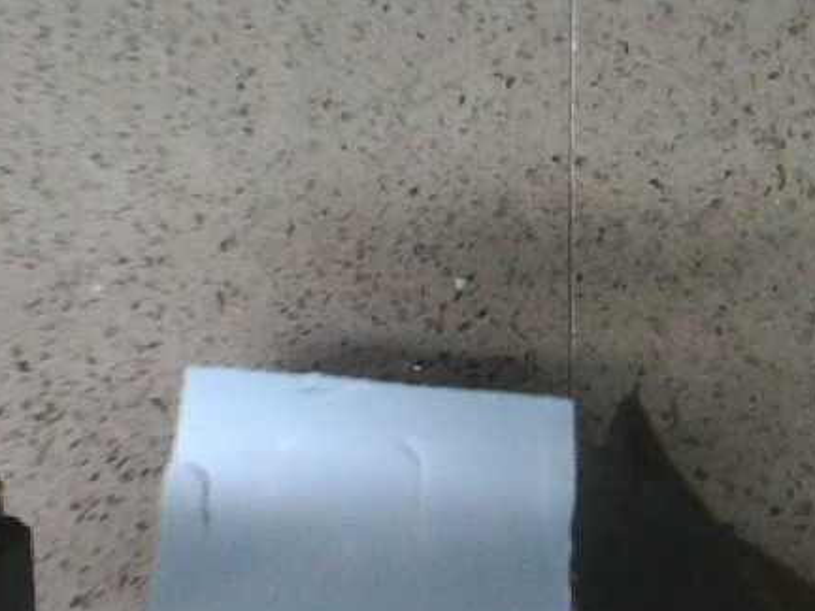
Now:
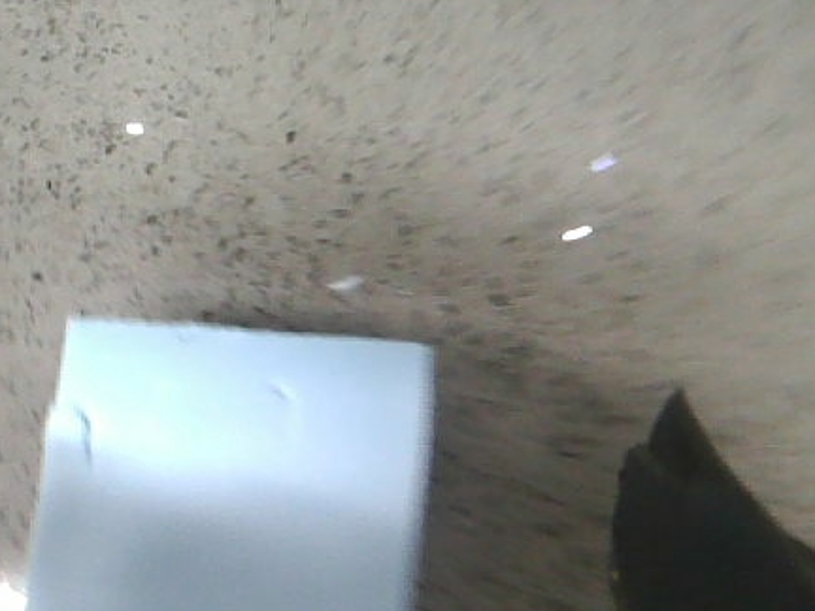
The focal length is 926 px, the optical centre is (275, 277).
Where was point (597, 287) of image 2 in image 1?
[116, 336]
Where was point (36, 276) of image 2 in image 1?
out of view
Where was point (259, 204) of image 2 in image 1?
out of view
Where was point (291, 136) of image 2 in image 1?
out of view
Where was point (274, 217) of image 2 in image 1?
out of view
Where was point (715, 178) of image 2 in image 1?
[228, 209]
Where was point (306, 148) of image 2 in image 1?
out of view
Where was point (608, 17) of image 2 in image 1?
[118, 68]
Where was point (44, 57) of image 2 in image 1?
out of view
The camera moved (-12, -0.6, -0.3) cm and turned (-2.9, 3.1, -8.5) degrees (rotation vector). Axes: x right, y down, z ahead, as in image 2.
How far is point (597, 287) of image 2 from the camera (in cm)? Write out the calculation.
Same point in image 1: (116, 336)
Lens distortion: small
Without the rotation = (116, 336) rotated by (2.9, -3.1, 8.5) degrees = (61, 262)
Shift in x = 61 - 597 = -536 px
Pixels from centre = 61 - 275 = -214 px
Depth = (focal length * move right - pixels from centre * move ahead) / shift = (926 * (-12) - (-214) * (-0.3)) / (-536) = (-11112 - 64.2) / (-536) = -11176.2 / (-536) = 20.9 cm
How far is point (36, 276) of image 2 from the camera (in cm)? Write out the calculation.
Same point in image 1: out of view, so can't triangulate
Depth by eye ≈ 21.0 cm
